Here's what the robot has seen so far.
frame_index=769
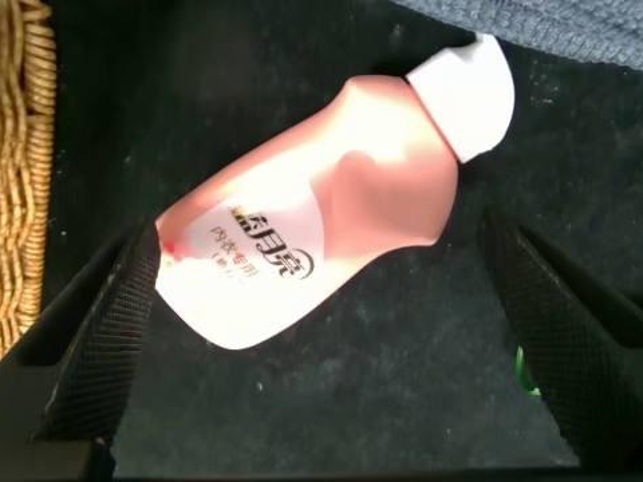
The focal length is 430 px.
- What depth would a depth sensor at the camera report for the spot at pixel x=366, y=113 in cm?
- 10.9 centimeters
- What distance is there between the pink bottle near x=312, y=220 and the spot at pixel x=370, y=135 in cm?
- 2.6 centimeters
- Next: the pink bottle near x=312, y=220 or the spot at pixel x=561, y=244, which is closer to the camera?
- The pink bottle near x=312, y=220
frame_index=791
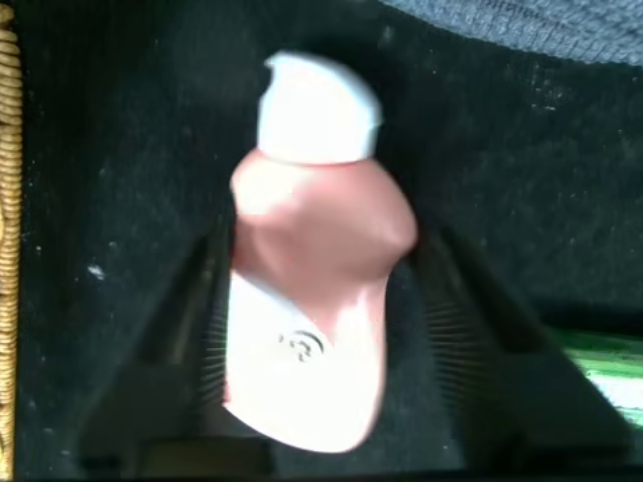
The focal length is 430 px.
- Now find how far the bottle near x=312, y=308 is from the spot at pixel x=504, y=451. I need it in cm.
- 5.4 centimeters
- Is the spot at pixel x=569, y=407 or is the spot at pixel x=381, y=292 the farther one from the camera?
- The spot at pixel x=381, y=292
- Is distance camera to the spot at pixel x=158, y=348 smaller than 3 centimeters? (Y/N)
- N
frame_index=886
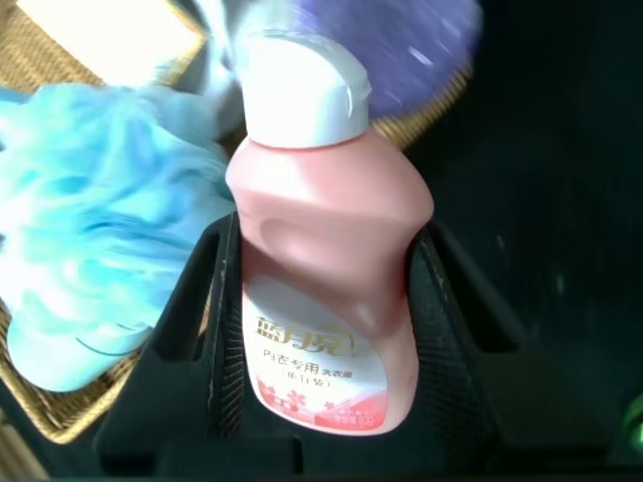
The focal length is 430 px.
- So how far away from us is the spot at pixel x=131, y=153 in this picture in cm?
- 19.3 centimeters
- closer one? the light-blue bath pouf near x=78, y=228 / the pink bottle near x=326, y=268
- The pink bottle
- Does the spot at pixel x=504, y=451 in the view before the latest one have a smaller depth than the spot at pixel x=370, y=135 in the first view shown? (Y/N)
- Y
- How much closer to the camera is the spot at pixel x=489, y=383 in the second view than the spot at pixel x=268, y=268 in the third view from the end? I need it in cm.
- 4.8 centimeters
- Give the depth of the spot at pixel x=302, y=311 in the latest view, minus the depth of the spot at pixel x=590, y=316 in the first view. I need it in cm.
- 2.7 centimeters
